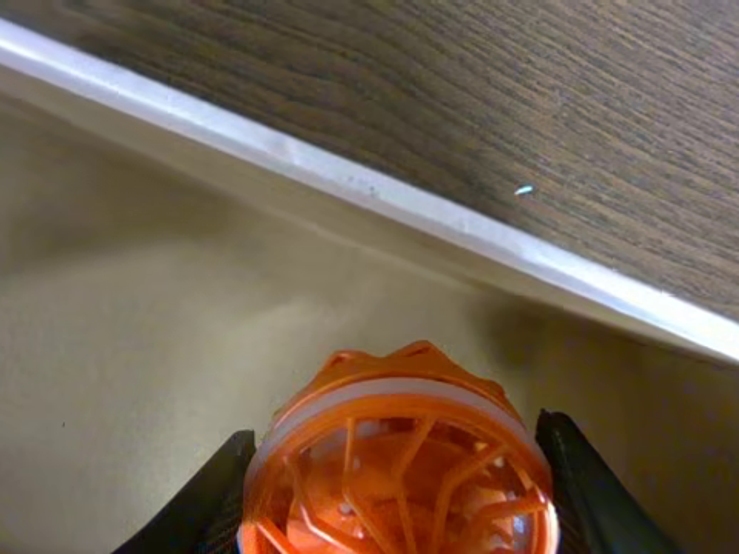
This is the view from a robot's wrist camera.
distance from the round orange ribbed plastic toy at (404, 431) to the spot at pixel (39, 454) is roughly 12.6 cm
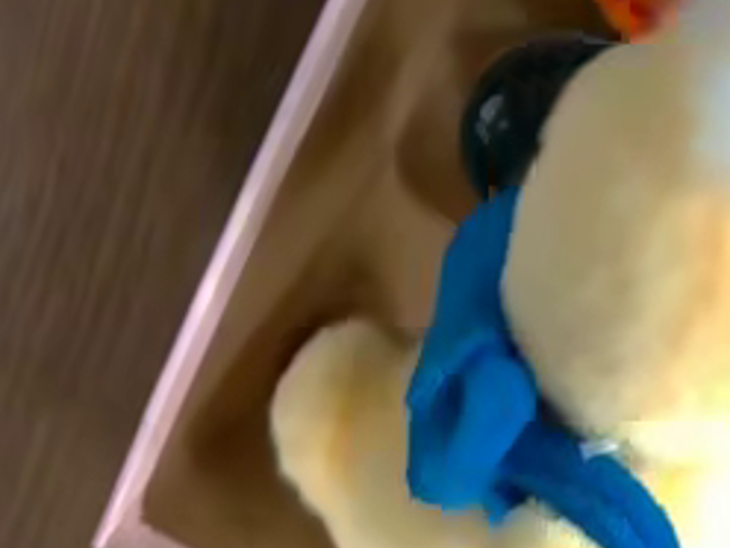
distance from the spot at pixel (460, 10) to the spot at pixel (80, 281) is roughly 14.7 cm
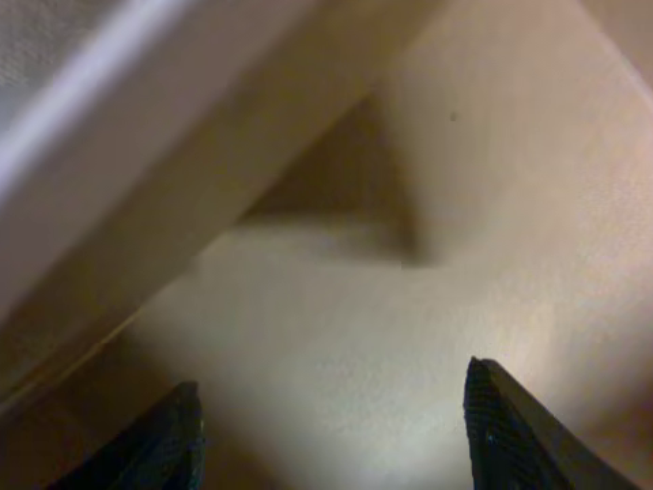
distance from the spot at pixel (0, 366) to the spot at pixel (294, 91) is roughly 11.9 cm
